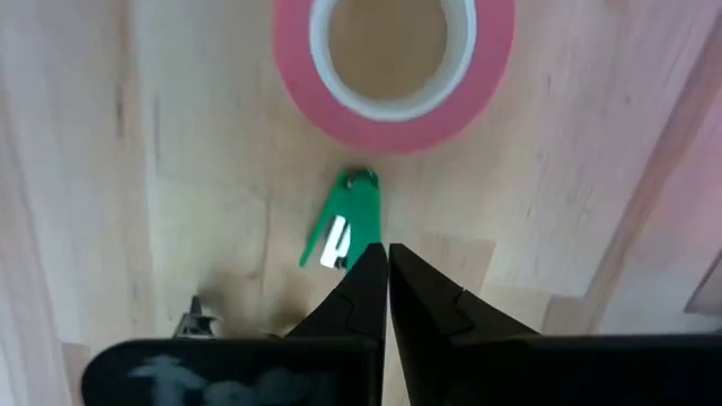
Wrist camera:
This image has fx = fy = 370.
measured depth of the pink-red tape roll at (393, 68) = 11.6 cm.
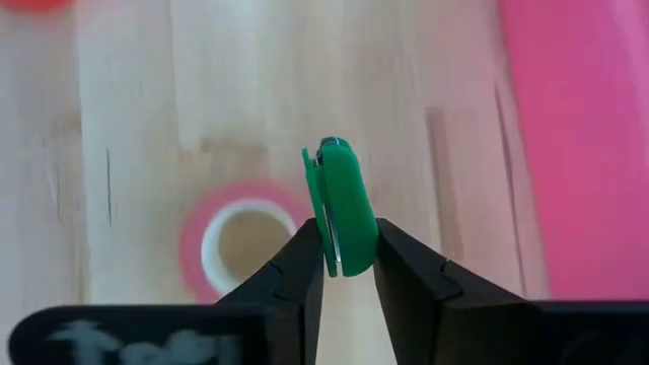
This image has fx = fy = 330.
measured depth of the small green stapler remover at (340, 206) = 8.8 cm.
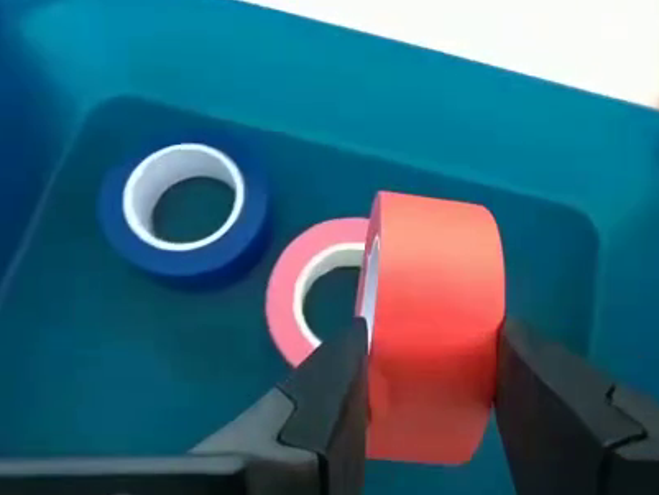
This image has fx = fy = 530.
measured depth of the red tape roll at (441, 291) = 9.5 cm.
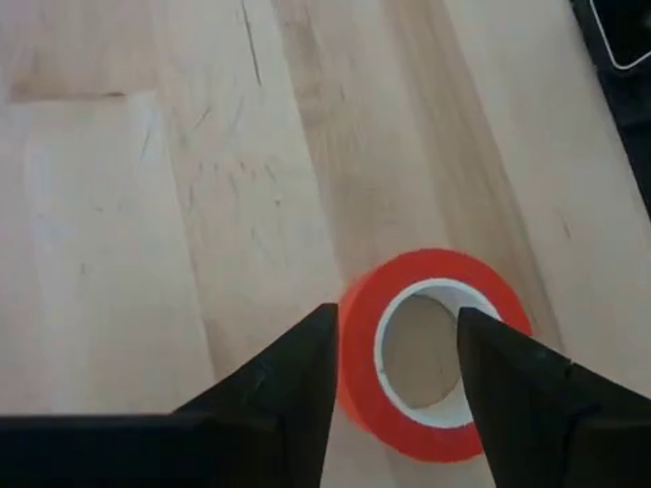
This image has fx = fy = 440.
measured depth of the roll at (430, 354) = 14.9 cm.
